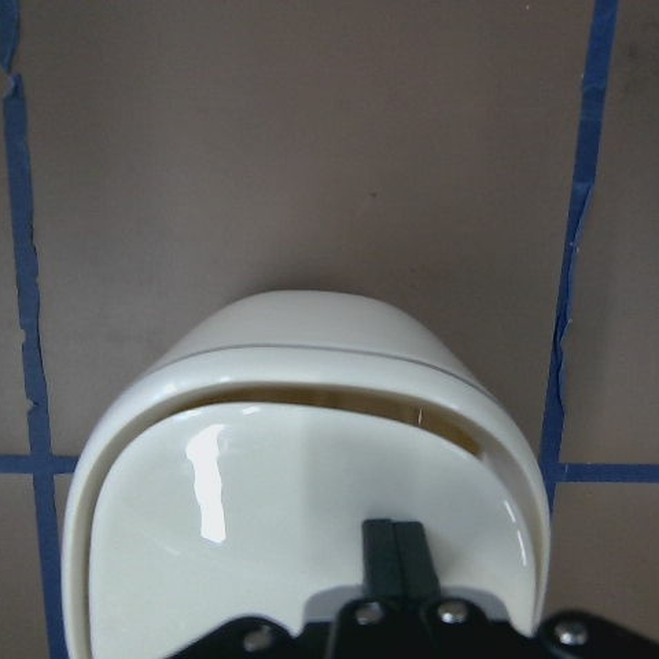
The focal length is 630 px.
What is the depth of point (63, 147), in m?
0.268
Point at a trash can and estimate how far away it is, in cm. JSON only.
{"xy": [302, 372], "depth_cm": 15.5}
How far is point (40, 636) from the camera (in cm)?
32.7
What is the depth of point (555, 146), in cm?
27.4
